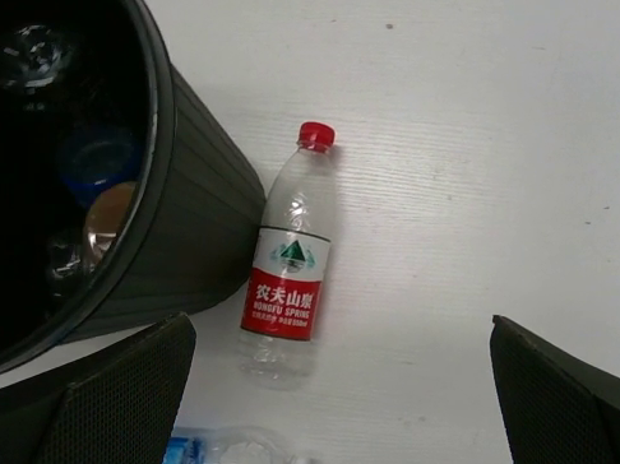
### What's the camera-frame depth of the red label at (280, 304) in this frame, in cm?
41.4cm from the camera.

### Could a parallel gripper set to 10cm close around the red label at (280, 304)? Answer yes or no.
Yes.

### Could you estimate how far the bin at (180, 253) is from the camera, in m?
Approximately 0.293m.

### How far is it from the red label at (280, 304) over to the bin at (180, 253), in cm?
Close to 13.3cm.

